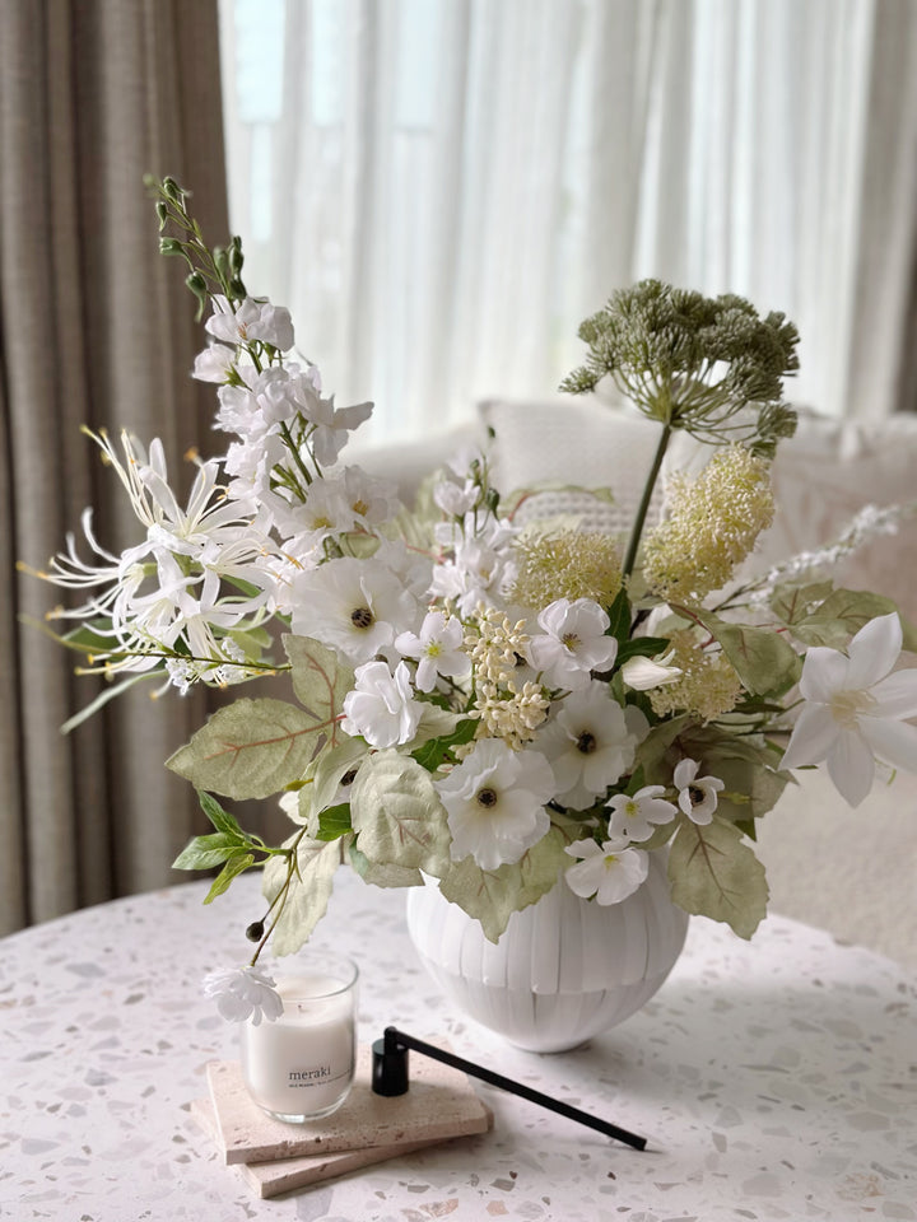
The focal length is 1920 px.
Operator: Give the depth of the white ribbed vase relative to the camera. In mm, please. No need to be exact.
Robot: 1128 mm
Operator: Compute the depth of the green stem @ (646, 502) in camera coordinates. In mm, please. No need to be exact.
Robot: 1119 mm
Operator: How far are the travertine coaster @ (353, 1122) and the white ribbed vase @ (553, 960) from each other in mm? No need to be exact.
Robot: 149 mm
